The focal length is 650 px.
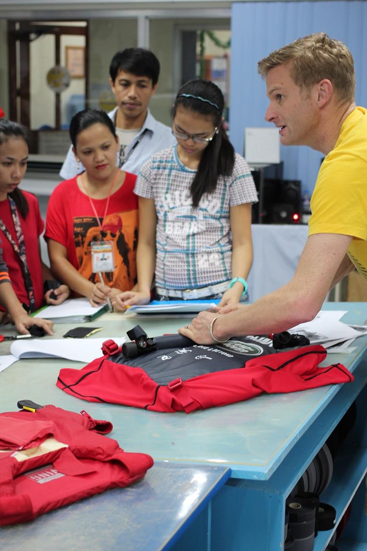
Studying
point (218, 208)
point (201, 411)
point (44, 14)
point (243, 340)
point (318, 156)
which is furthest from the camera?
point (44, 14)

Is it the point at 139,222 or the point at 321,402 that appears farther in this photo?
the point at 139,222

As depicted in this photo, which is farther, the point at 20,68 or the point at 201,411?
the point at 20,68

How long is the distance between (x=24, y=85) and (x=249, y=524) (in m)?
5.72

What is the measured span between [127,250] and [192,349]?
0.89 meters

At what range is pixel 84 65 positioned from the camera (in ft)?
19.5

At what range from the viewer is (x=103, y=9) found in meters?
5.45

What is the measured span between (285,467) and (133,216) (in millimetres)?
1393

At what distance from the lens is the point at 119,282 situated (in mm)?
2502

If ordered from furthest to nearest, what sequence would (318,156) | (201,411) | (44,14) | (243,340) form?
(44,14) → (318,156) → (243,340) → (201,411)

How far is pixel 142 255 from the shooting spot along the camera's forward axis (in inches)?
96.2

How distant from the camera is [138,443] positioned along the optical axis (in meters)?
1.26

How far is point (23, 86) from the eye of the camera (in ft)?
20.4

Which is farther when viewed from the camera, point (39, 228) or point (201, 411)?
point (39, 228)

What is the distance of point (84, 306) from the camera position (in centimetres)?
240

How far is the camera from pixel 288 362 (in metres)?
1.60

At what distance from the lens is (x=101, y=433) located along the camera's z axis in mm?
1287

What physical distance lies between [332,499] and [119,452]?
3.30 feet

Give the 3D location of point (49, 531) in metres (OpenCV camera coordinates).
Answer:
(-0.20, 0.37, 0.94)

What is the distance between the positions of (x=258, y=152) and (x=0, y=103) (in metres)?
2.88

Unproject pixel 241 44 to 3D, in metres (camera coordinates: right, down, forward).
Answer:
(0.44, -1.78, 5.00)

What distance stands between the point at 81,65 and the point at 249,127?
194 centimetres

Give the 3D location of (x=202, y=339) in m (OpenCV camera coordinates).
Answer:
(0.05, 0.17, 1.75)
